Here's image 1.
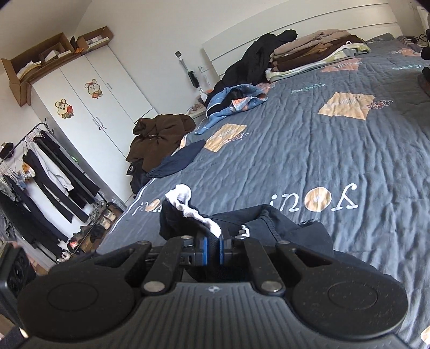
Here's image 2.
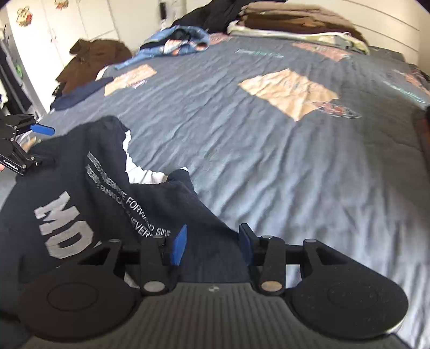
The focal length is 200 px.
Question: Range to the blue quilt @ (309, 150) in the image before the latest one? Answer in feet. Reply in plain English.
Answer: I'd estimate 1.6ft.

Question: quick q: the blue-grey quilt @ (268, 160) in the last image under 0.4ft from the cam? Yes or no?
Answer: no

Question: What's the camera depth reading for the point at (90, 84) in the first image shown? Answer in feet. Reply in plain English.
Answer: Around 6.0ft.

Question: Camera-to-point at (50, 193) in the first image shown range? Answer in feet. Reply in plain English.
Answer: It's about 5.6ft away.

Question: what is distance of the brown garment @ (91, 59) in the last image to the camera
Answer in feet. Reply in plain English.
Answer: The camera is 2.7ft from the brown garment @ (91, 59) in the last image.

